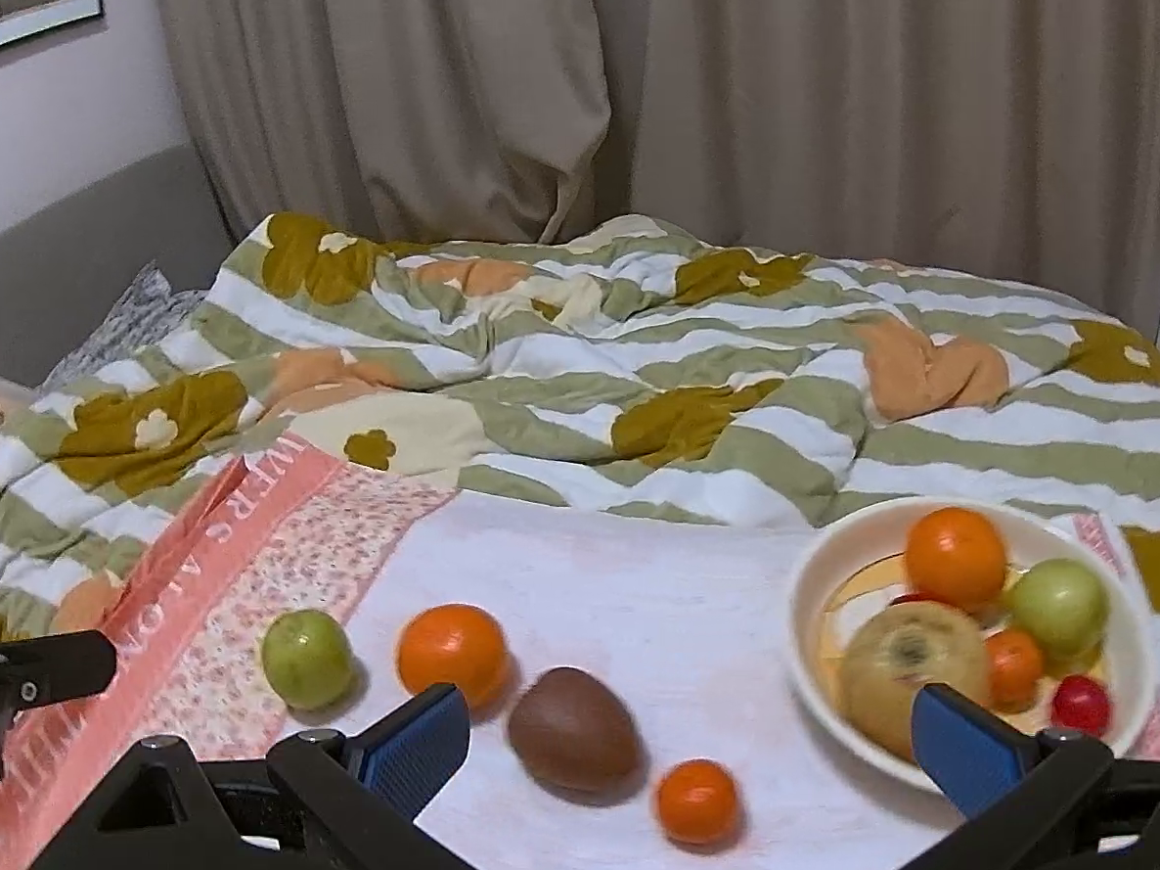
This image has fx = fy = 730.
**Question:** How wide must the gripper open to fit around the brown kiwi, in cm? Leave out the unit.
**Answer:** 6.0

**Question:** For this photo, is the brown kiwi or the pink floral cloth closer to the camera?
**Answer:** brown kiwi

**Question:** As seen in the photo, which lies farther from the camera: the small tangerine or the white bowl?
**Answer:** white bowl

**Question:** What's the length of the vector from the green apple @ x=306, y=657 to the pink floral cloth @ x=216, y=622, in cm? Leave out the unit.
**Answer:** 13.2

